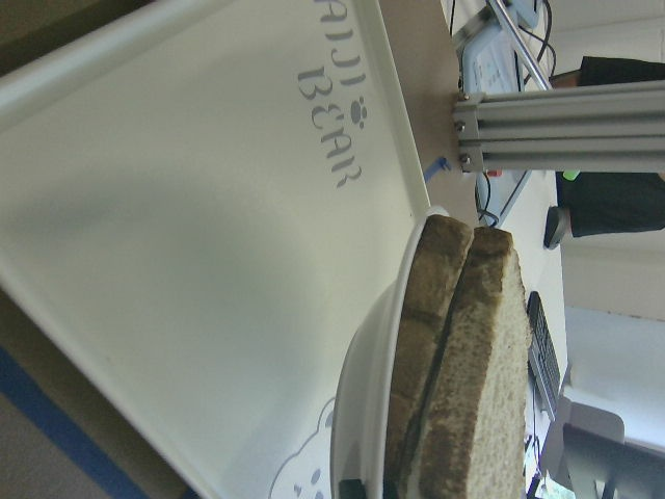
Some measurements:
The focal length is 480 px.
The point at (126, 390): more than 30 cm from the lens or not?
No
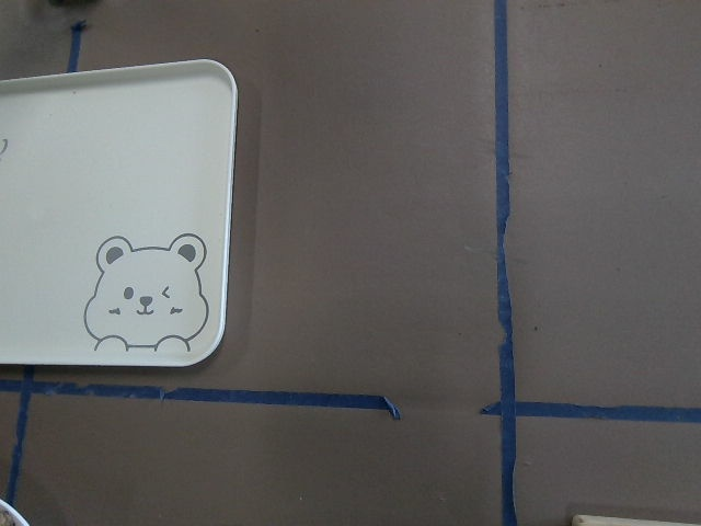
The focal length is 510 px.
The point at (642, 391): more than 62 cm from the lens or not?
No
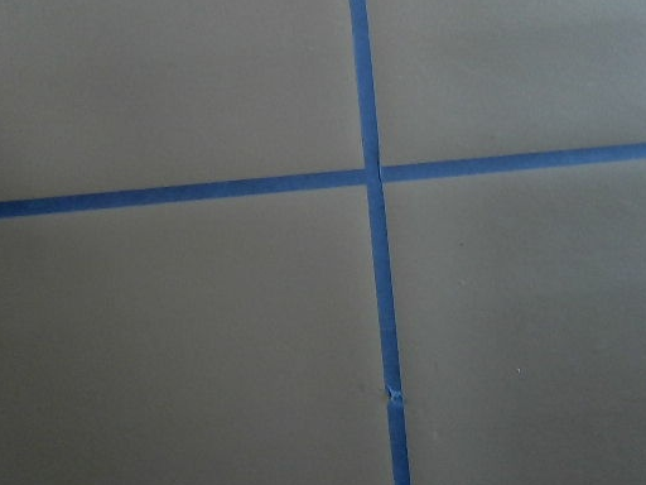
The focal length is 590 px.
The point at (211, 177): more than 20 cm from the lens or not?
Yes
